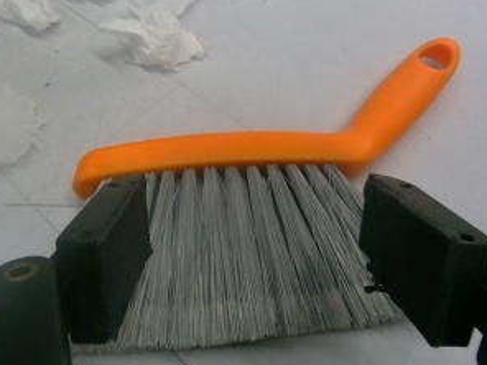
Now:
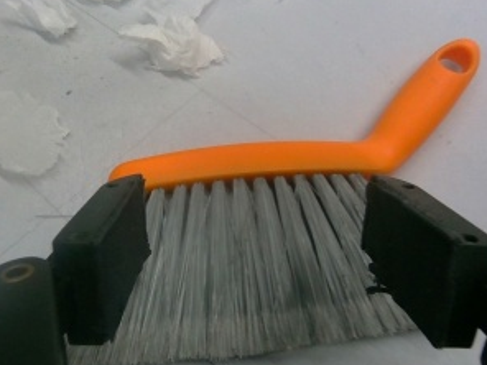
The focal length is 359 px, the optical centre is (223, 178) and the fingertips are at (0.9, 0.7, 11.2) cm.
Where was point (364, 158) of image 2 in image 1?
[340, 150]
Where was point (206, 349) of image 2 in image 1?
[167, 337]
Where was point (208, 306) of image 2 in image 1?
[171, 294]
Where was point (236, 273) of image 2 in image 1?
[202, 261]
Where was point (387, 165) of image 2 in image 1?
[363, 157]
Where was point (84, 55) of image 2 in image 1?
[66, 48]
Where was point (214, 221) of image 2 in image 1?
[183, 207]
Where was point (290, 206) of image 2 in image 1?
[261, 195]
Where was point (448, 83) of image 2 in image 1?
[427, 79]
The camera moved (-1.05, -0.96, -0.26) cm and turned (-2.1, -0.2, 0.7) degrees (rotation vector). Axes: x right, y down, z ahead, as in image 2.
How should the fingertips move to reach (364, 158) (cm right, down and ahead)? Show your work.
Same point in image 1: (340, 150)
Lens distortion: small
With the camera's turn undone = (340, 150) rotated by (2.1, 0.2, -0.7) degrees = (341, 135)
Shift in x = 341 − 364 = -23 px
Pixels from centre = 341 − 223 = 118 px
Depth = (focal length × move right − pixels from centre × move ahead) ÷ shift = (359 × (-1.05) − 118 × (-0.26)) ÷ (-23) = (-376.95 − (-30.68)) ÷ (-23) = -346.27 ÷ (-23) = 15.1 cm
Right of the camera = (x − centre x) × depth ÷ focal length = (364 − 223) × 15.1 ÷ 359 = 5.9 cm
Down from the camera = (y − centre y) × depth ÷ focal length = (158 − 178) × 15.1 ÷ 359 = -0.8 cm
From the fingertips = (right, down, depth) − fingertips = (5.9, -0.8, 15.1) − (0.9, 0.7, 11.2) = (5.0, -1.5, 3.9) cm
Would closing now pinch that exact spot? no
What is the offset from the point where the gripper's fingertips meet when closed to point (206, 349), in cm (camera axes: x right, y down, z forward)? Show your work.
Same point in image 1: (167, 337)
Lens distortion: small
With the camera's turn undone = (167, 337) rotated by (2.1, 0.2, -0.7) degrees = (171, 322)
Shift in x = 171 − 206 = -35 px
Pixels from centre = 171 − 223 = -52 px
Depth = (focal length × move right − pixels from centre × move ahead) ÷ shift = (359 × (-1.05) − (-52) × (-0.26)) ÷ (-35) = (-376.95 − 13.52) ÷ (-35) = -390.47 ÷ (-35) = 11.2 cm
Right of the camera = (x − centre x) × depth ÷ focal length = (206 − 223) × 11.2 ÷ 359 = -0.5 cm
Down from the camera = (y − centre y) × depth ÷ focal length = (349 − 178) × 11.2 ÷ 359 = 5.3 cm
From the fingertips = (right, down, depth) − fingertips = (-0.5, 5.3, 11.2) − (0.9, 0.7, 11.2) = (-1.4, 4.6, 0.0) cm
Would closing now pinch that exact spot? no
